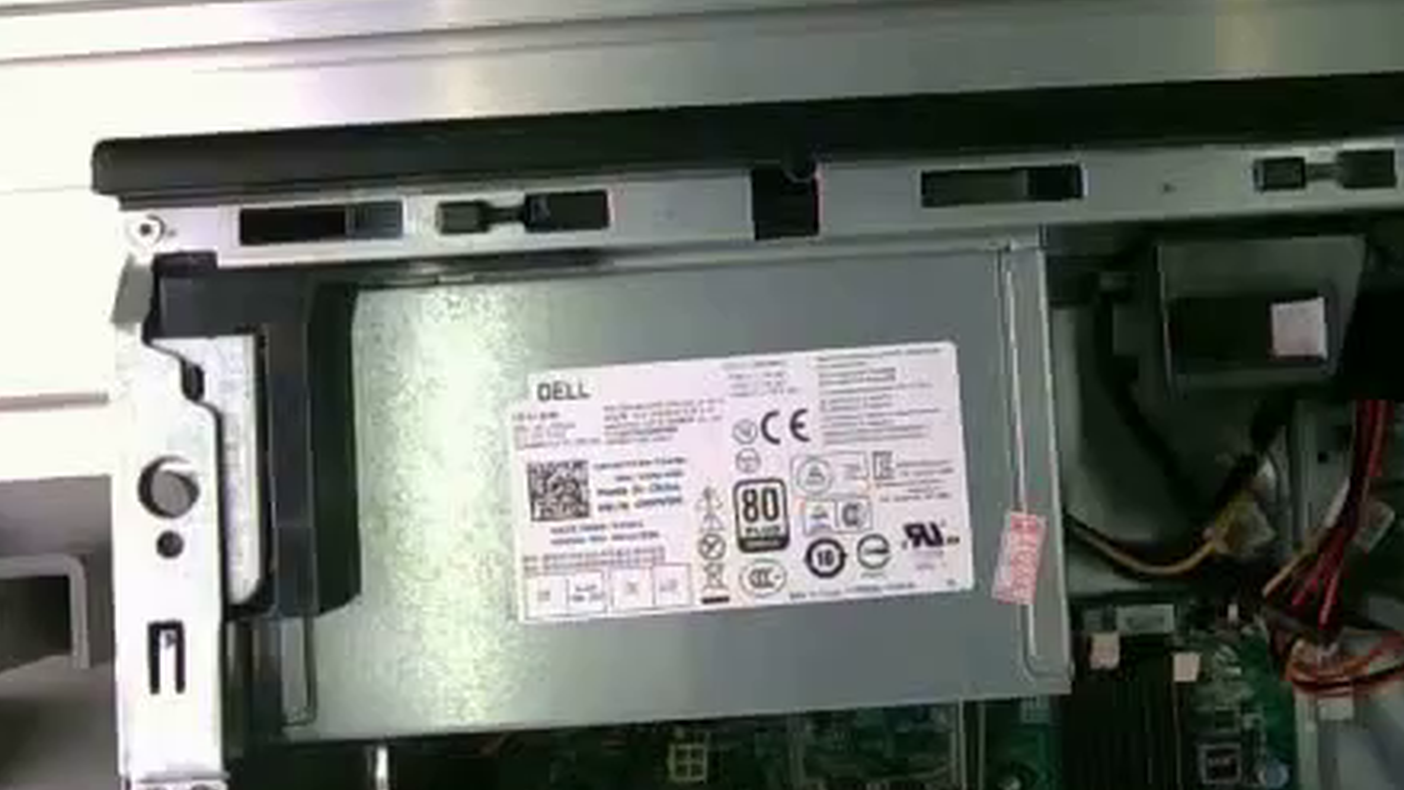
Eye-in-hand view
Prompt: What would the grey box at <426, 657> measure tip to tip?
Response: Approx. 119 millimeters

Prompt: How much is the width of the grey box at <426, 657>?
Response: Approx. 77 millimeters

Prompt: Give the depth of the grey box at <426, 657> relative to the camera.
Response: Approx. 213 millimeters

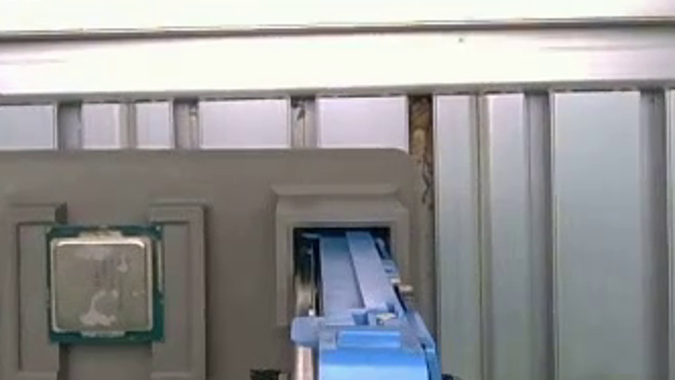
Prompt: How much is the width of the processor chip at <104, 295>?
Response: Approx. 34 millimeters

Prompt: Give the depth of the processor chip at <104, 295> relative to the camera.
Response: Approx. 255 millimeters

